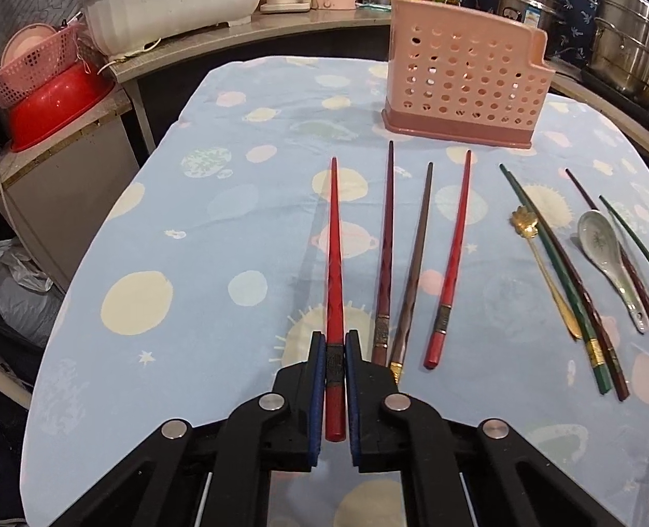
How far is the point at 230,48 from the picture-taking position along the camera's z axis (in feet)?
1.647

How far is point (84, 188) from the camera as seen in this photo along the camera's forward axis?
0.496 metres

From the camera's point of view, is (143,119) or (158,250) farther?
(143,119)

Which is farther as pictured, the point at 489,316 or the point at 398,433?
the point at 489,316

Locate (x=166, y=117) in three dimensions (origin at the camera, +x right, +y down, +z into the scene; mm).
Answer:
(-322, -293, 540)

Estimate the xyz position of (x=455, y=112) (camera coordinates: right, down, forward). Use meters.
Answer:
(0.137, -0.159, 0.289)

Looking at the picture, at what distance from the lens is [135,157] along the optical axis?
548 mm

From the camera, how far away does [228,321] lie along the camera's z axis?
0.182 metres

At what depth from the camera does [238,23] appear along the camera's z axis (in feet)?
1.836

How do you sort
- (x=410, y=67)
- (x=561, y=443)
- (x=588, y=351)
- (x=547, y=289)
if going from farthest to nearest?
(x=410, y=67) > (x=547, y=289) > (x=588, y=351) > (x=561, y=443)

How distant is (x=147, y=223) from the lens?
23.4cm

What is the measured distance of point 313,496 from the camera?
119 millimetres

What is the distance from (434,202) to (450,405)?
162mm

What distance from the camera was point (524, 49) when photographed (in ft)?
0.714

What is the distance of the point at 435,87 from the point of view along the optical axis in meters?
0.271

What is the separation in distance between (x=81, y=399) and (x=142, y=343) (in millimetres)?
58

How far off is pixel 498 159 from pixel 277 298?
274 millimetres

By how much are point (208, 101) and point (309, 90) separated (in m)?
0.141

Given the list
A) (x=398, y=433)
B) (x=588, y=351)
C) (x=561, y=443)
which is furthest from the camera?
(x=588, y=351)

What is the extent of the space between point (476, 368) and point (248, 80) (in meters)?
0.455

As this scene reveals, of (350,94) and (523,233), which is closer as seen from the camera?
(523,233)

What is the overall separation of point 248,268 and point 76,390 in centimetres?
14.4

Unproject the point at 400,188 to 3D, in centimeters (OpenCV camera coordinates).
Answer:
(6.3, -6.3, 25.7)
